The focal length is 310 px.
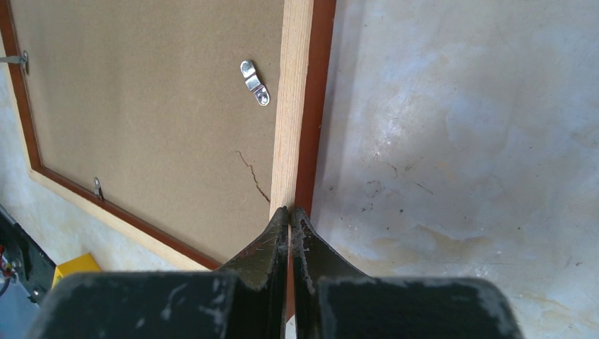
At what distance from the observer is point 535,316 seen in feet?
0.40

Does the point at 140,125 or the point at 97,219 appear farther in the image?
the point at 97,219

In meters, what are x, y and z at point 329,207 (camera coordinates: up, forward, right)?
(-0.019, 0.159, 0.015)

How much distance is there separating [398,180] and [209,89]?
12.0 centimetres

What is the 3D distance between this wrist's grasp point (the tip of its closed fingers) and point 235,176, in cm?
5.5

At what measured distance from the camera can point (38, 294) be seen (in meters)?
0.45

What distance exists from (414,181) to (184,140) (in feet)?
0.48

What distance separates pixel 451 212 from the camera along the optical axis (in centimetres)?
12.8

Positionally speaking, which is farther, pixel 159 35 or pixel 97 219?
pixel 97 219

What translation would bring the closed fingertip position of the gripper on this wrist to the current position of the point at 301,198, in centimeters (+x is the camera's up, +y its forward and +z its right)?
(0.7, 0.2, 0.5)

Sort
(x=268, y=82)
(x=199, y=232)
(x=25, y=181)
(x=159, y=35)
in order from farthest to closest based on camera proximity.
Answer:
(x=25, y=181)
(x=199, y=232)
(x=159, y=35)
(x=268, y=82)

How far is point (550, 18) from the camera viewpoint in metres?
0.10

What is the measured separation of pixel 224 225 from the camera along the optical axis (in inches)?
7.99

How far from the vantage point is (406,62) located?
0.12 meters

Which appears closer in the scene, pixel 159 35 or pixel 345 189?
pixel 345 189

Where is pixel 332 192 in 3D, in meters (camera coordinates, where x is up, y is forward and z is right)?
(-0.011, 0.156, 0.017)

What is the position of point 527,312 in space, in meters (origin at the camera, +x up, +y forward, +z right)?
(-0.057, 0.123, 0.093)

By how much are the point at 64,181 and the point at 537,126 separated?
39.1 cm

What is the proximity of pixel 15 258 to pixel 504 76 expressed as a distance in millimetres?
649

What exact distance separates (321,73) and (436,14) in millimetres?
50

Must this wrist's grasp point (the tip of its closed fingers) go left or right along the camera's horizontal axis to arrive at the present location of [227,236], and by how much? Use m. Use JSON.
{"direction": "left", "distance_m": 0.044}

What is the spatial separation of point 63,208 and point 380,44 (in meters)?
0.39

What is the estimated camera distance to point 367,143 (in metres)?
0.14

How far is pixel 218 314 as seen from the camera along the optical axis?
3.1cm

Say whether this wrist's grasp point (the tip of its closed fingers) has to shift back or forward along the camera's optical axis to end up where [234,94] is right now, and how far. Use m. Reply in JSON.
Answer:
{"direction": "forward", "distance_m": 0.023}

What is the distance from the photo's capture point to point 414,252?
14.2 cm

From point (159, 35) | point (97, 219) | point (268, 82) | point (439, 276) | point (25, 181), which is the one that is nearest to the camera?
point (439, 276)
